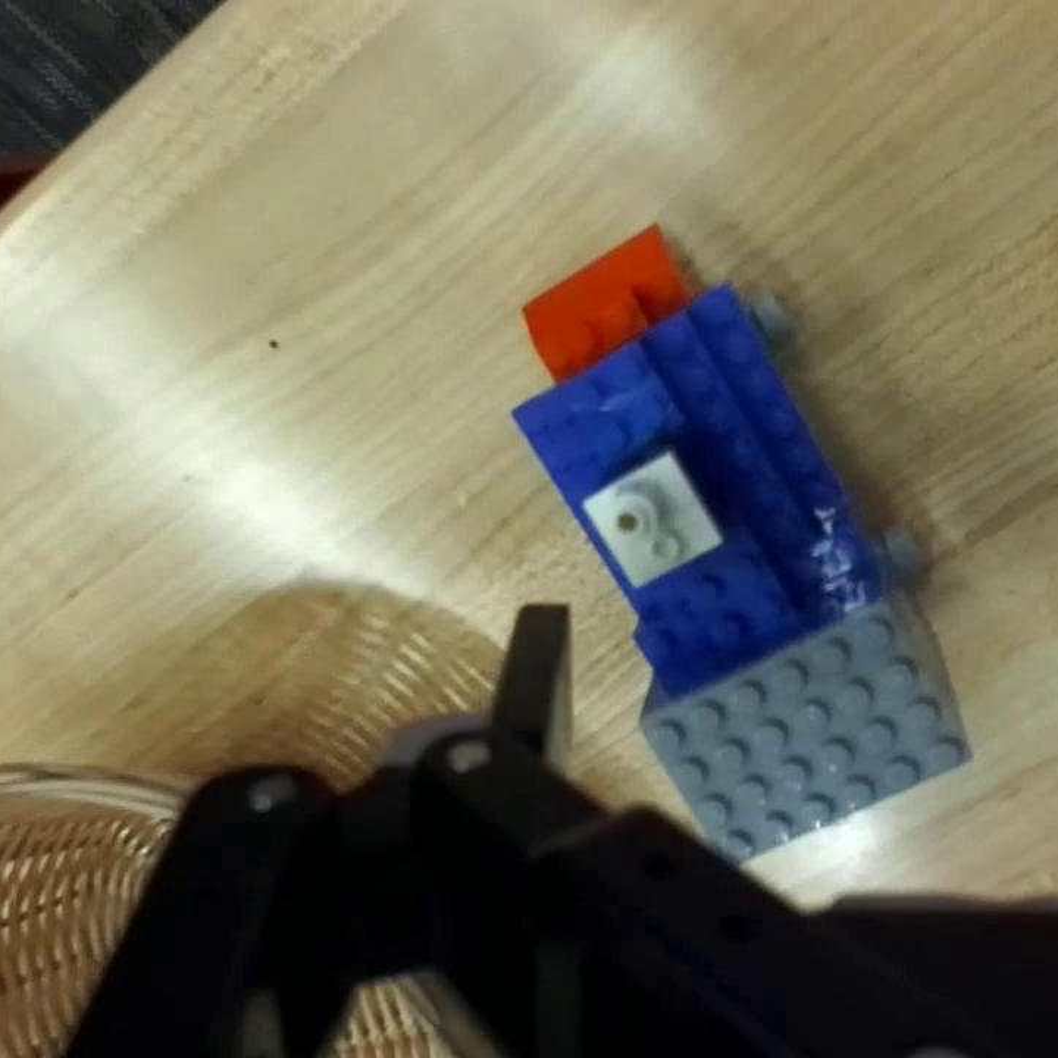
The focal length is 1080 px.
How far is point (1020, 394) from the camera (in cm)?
22.1
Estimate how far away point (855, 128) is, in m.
0.210
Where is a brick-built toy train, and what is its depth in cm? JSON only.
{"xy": [742, 501], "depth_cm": 18.9}
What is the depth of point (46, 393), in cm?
25.1
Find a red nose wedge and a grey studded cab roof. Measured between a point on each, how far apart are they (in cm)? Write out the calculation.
Red nose wedge: at (607, 303), depth ≈ 20.2 cm
Grey studded cab roof: at (810, 731), depth ≈ 17.8 cm
Difference in the image plane ≈ 8.3 cm
Depth difference = 20.2 - 17.8 = 2.4 cm
Total distance = √(difference in the image plane² + depth difference²) = √(8.3² + 2.4²) = 8.6 cm
